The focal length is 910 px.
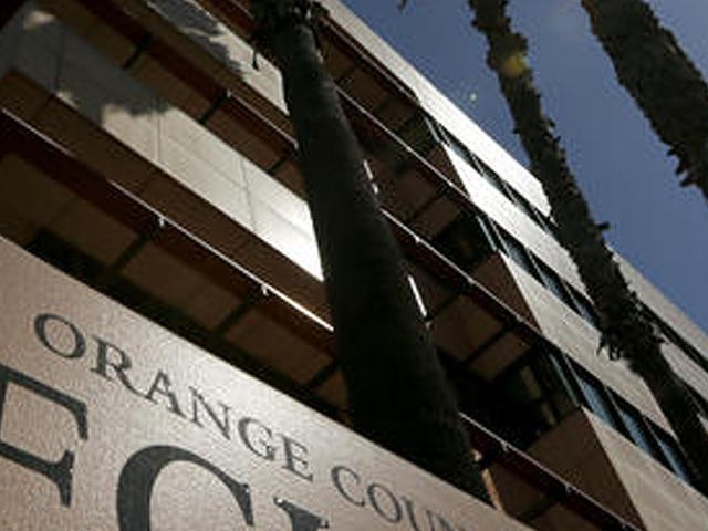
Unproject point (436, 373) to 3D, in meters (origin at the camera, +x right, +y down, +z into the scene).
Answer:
(0.51, 0.68, 5.69)

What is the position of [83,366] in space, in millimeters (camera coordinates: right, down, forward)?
(-784, 293, 2607)

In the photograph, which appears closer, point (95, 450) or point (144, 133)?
point (95, 450)

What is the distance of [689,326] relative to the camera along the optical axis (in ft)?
114

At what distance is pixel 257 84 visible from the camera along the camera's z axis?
53.9 ft

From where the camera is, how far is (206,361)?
121 inches

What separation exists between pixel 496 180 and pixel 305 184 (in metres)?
20.1

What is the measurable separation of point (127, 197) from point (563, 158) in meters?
8.11

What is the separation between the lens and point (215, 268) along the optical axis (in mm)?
11535

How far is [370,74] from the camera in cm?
2444

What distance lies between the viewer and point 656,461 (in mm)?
19032

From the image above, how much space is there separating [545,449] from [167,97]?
931 cm

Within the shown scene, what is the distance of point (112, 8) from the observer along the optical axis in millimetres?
14170

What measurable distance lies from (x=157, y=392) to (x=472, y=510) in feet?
5.07

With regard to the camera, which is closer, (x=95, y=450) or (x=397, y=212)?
(x=95, y=450)

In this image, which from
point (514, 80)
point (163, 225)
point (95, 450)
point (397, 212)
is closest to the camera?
point (95, 450)

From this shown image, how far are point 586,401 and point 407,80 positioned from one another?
11.4 m

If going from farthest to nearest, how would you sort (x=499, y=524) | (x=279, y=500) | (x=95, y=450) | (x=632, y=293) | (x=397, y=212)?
(x=397, y=212), (x=632, y=293), (x=499, y=524), (x=279, y=500), (x=95, y=450)

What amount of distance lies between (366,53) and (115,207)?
48.7 ft

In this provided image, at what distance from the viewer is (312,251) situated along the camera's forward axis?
13746 millimetres

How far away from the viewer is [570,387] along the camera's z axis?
18.0 metres

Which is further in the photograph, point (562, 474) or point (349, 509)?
point (562, 474)

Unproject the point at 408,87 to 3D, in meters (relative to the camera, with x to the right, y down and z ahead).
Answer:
(1.48, -4.84, 25.53)
